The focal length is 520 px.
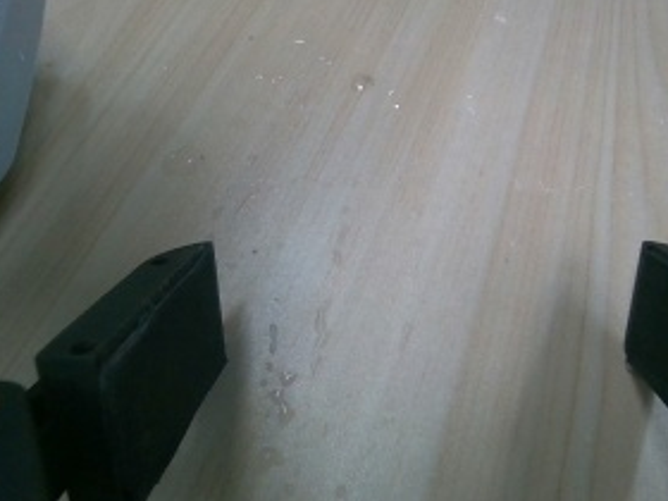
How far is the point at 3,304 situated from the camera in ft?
0.367

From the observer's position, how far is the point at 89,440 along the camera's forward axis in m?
0.062

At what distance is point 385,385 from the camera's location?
9.9 centimetres

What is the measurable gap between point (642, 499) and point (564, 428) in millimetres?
17

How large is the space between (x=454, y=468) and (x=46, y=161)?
115mm

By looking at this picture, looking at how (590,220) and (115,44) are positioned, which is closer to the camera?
(590,220)

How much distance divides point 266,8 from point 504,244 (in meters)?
0.098

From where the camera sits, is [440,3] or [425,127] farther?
[440,3]

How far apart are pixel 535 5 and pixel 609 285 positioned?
0.090m

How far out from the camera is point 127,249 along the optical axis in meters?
0.116

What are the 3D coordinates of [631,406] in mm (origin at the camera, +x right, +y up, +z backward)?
(56, -30, -94)

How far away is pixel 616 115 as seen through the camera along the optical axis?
0.126 metres

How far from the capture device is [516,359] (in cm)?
10.0

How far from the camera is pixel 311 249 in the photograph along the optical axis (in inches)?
4.48

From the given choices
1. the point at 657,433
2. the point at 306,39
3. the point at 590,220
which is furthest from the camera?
the point at 306,39

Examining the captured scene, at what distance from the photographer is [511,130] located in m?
0.126

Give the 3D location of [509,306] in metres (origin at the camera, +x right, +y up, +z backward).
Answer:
(0.036, -0.012, -0.105)

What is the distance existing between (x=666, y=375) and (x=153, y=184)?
111 mm

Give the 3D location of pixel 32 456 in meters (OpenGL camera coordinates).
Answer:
(-0.029, -0.020, -0.052)

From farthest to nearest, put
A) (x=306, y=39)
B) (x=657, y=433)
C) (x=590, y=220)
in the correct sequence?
(x=306, y=39) > (x=590, y=220) > (x=657, y=433)

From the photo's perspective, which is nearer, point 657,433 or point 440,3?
point 657,433

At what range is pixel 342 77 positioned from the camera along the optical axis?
13.7 cm

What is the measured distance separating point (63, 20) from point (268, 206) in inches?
3.56
